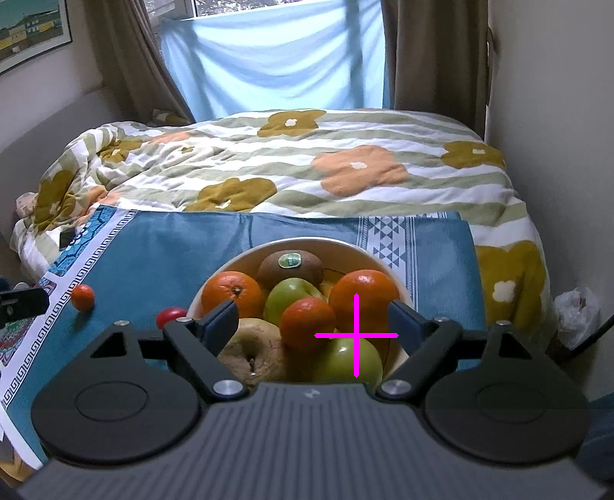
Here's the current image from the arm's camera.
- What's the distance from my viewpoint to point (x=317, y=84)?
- Approximately 140 centimetres.
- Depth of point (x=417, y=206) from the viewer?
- Approximately 66 centimetres.
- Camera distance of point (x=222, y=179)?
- Approximately 88 centimetres.
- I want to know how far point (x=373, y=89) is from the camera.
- Approximately 138 centimetres.
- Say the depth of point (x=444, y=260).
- Approximately 29 centimetres.
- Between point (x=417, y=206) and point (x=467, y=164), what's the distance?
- Approximately 27 centimetres.
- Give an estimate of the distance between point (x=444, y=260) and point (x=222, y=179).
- Approximately 76 centimetres.
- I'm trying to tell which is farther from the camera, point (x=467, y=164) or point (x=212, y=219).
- Point (x=467, y=164).
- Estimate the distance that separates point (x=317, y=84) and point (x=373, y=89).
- Approximately 31 centimetres.
